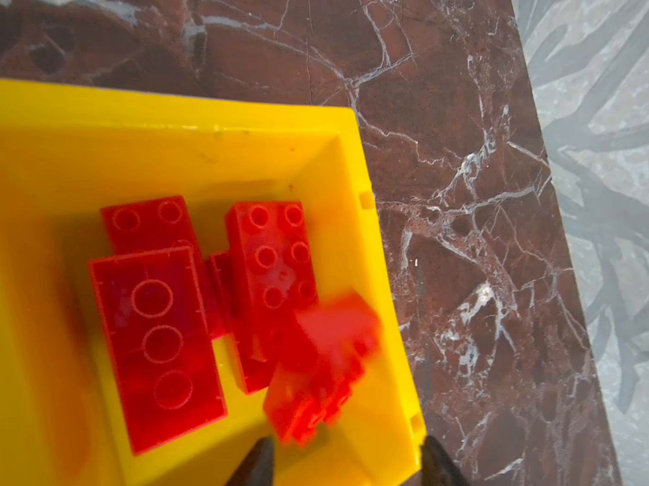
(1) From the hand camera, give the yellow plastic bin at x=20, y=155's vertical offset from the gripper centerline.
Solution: 3.1 inches up
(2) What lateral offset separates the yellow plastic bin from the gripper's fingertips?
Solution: 3.3 inches to the left
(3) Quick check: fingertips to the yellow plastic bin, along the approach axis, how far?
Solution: approximately 1.0 inches
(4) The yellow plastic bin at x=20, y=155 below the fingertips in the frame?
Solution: no
